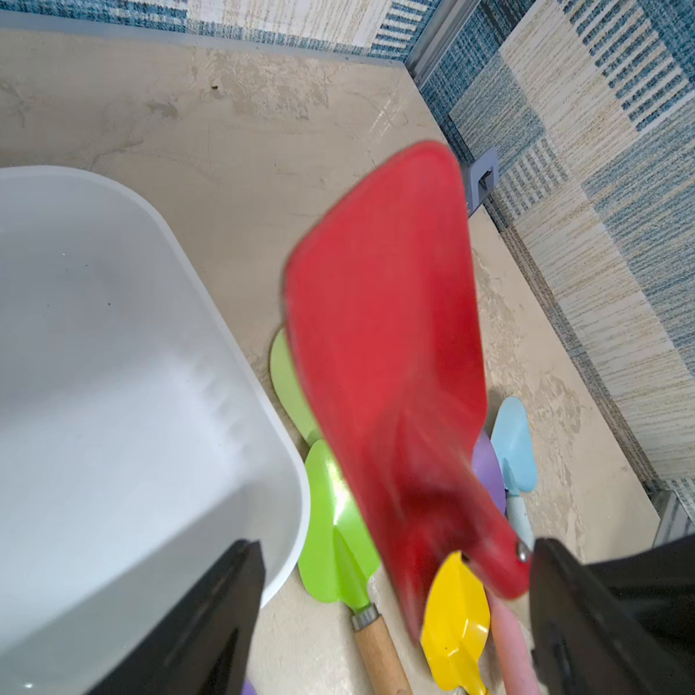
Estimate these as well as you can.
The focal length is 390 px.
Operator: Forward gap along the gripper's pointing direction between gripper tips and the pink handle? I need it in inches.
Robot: 4.1
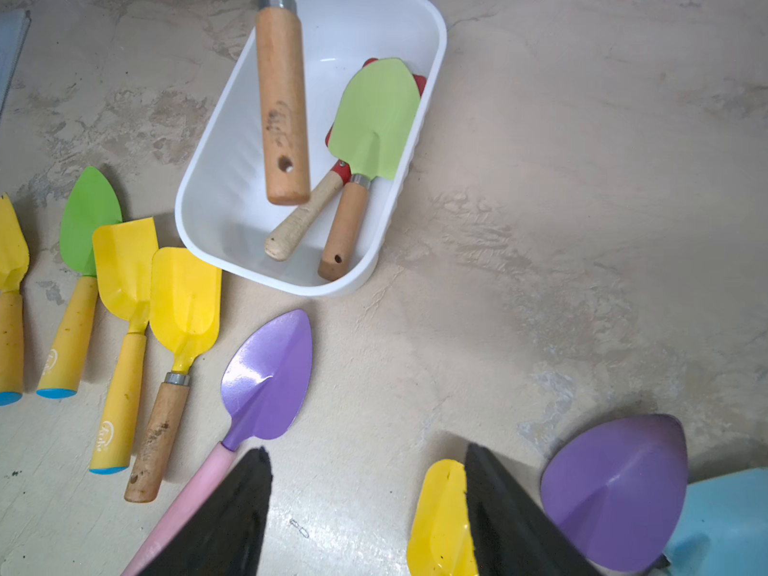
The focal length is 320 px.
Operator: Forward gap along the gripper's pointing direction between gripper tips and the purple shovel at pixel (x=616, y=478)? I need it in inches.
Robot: 3.2
